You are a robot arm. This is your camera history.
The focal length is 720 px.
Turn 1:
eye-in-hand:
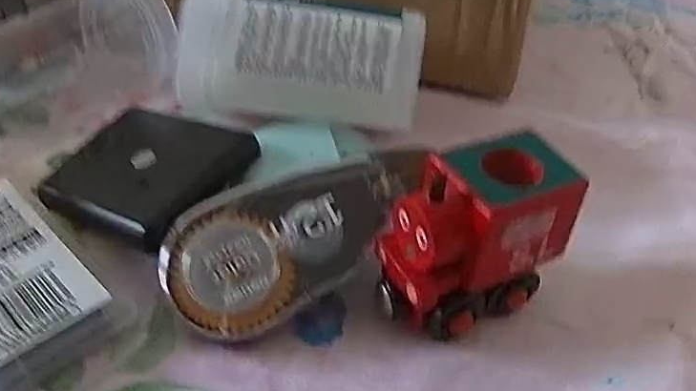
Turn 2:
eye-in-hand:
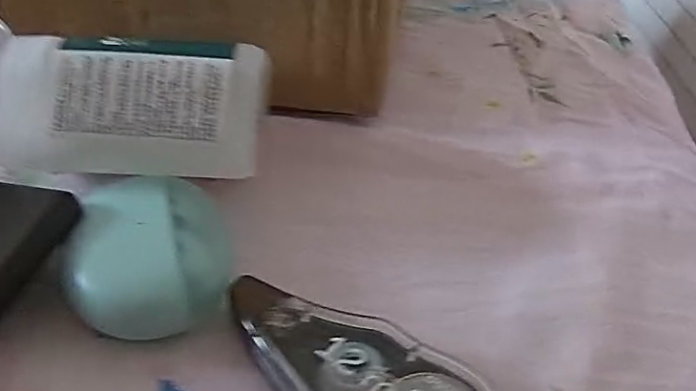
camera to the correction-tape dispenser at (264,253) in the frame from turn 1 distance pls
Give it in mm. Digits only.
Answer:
195
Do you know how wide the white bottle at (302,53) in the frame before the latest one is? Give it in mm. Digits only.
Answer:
40
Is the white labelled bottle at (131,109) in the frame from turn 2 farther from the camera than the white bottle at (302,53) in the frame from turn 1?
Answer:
no
